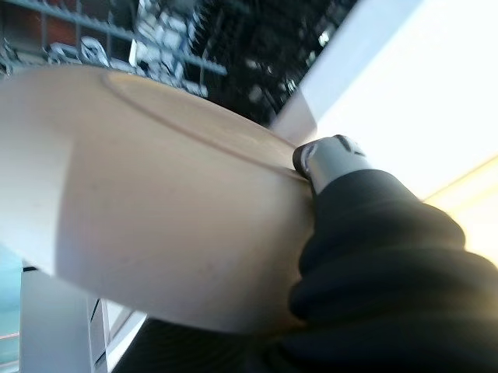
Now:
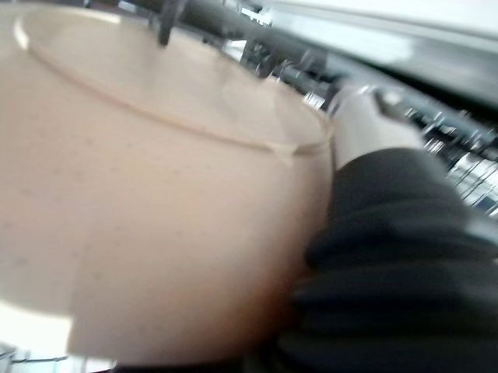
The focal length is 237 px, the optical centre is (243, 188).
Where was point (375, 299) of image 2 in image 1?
on the gripper
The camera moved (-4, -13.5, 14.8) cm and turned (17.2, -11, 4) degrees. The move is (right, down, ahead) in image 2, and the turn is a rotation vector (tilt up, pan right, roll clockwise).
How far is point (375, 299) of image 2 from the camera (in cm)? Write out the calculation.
Same point in image 1: it moves with the camera, so can't triangulate
Depth by eye ≈ 4.7 cm
